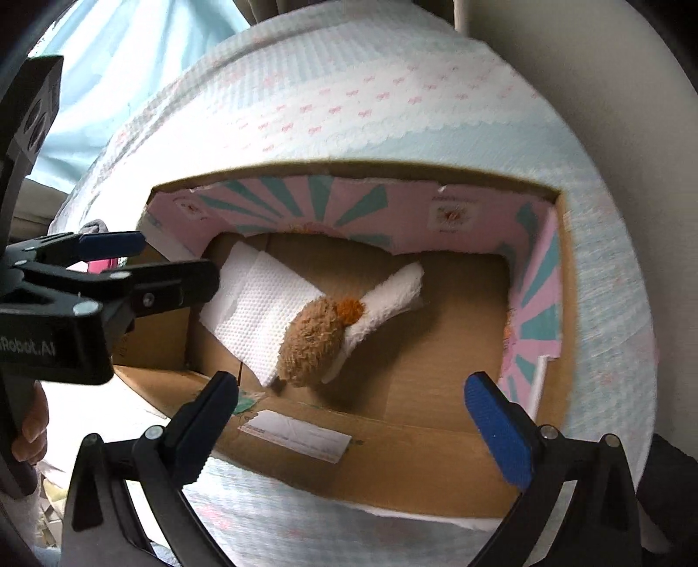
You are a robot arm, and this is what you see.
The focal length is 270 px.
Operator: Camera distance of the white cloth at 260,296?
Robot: 238 mm
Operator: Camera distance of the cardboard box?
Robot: 136 mm
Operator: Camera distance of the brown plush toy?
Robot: 179 mm
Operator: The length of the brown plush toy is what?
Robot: 68 mm
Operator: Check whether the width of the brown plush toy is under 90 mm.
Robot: yes
